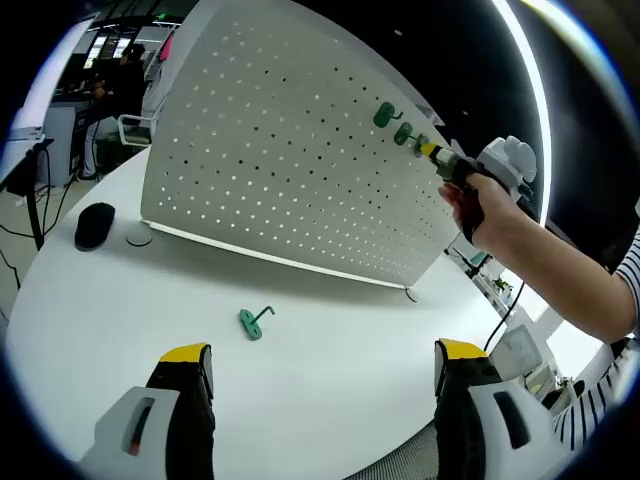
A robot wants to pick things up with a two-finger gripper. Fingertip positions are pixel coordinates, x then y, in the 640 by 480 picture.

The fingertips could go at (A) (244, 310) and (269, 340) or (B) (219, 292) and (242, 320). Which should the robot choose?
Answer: A

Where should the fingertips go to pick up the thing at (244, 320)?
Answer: [[222, 308], [283, 329]]

